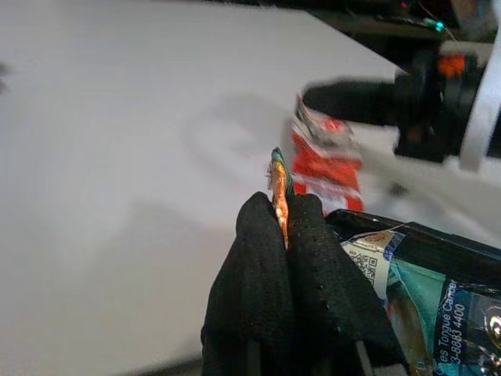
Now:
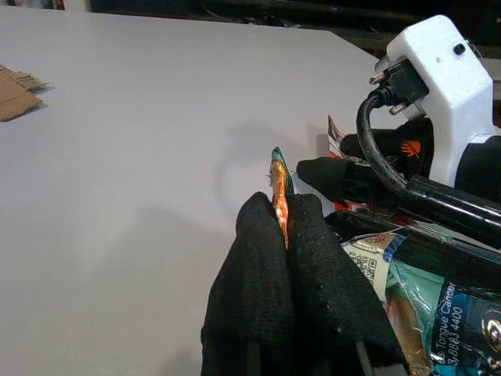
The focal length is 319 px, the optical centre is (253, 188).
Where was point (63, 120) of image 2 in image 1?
[33, 106]
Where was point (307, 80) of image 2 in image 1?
[286, 62]
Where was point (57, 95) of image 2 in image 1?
[26, 81]
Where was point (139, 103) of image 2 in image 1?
[115, 87]
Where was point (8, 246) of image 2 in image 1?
out of view
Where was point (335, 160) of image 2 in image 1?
moved
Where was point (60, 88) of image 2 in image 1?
[29, 73]
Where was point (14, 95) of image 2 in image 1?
out of view
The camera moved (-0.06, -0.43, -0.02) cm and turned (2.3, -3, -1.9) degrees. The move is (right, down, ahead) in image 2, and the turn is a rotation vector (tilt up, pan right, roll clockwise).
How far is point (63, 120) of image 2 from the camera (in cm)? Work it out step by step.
Same point in image 1: (33, 106)
Lens distortion: small
With the camera's turn undone = (33, 106) rotated by (-2.3, 3, 1.9) degrees = (61, 115)
Shift in y = 115 − 120 = -5 px, too small to triangulate
Depth by eye ≈ 28.4 cm
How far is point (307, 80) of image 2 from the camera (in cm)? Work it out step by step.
Same point in image 1: (286, 62)
Lens distortion: small
With the camera's turn undone = (286, 62) rotated by (-2.3, 3, 1.9) degrees = (306, 77)
Shift in y = 77 − 80 = -3 px, too small to triangulate
Depth by eye ≈ 45.6 cm
